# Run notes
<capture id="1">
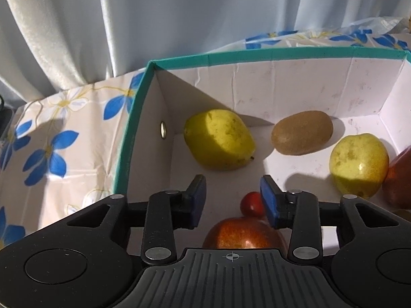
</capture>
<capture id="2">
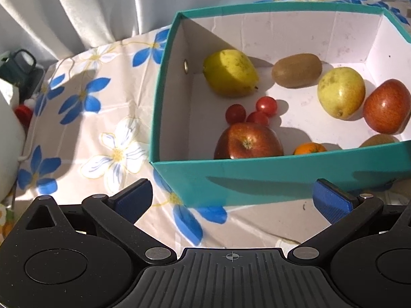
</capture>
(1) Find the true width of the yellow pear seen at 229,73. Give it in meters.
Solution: 0.06 metres
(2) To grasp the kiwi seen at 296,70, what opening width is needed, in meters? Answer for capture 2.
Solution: 0.05 metres
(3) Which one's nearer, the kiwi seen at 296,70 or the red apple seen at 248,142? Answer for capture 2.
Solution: The red apple
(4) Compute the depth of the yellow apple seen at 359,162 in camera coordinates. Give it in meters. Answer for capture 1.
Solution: 0.21 metres
